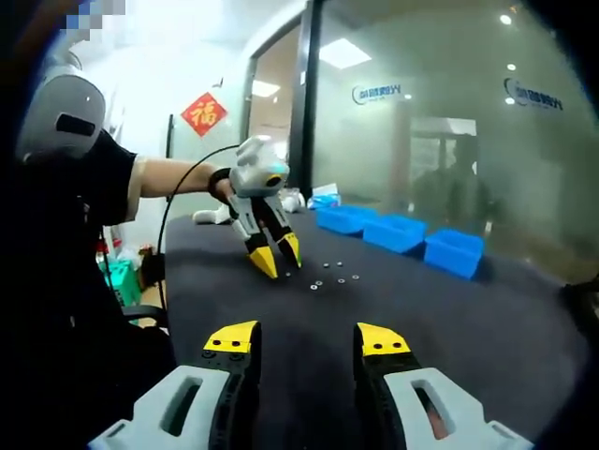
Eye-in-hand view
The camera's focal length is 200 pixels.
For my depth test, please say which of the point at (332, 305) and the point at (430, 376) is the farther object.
The point at (332, 305) is farther.

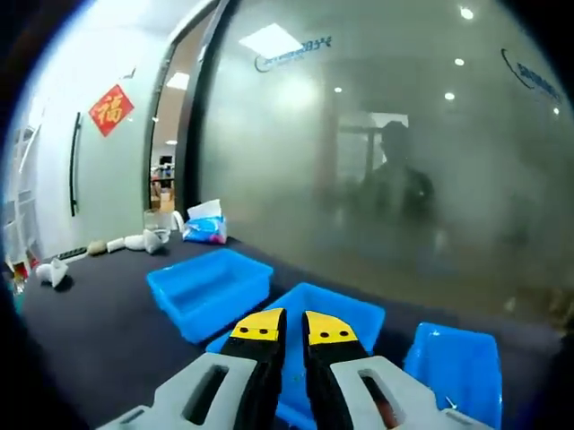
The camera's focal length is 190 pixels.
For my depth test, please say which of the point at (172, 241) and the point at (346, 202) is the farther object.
The point at (172, 241) is farther.

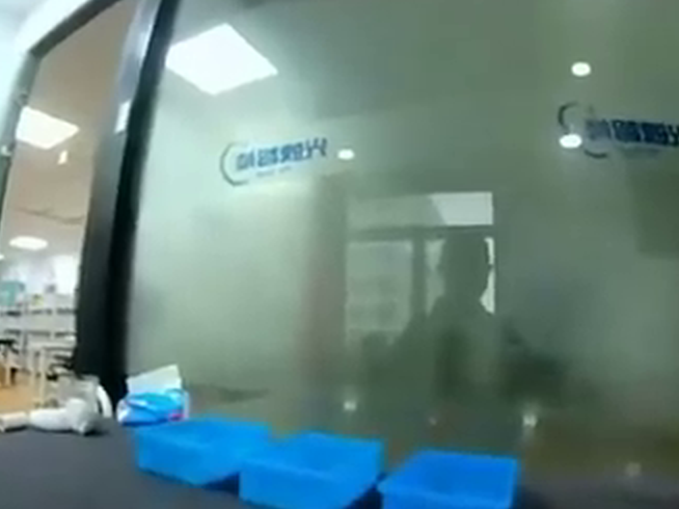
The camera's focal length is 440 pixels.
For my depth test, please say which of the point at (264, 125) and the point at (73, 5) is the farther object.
The point at (73, 5) is farther.

